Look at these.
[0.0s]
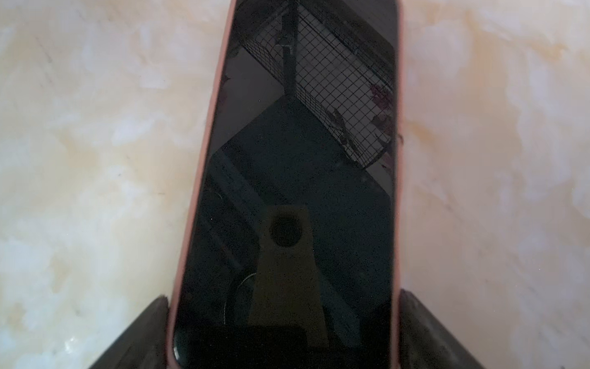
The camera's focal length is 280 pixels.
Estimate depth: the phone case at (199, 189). 9.5 cm
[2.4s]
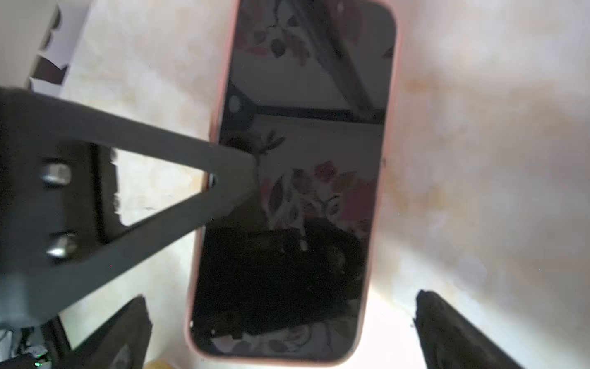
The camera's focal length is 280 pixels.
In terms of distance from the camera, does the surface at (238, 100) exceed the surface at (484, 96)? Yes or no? no
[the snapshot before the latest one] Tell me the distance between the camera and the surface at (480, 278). 10.7 cm
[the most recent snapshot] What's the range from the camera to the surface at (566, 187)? 12.3 cm
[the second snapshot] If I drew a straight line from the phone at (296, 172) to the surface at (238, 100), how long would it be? 3.7 cm
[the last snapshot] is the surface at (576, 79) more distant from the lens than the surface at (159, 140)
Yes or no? yes
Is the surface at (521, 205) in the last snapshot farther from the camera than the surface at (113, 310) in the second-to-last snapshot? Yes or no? yes
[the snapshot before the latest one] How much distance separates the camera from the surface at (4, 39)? 11.7 cm
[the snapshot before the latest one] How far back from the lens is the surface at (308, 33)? 11.0 cm
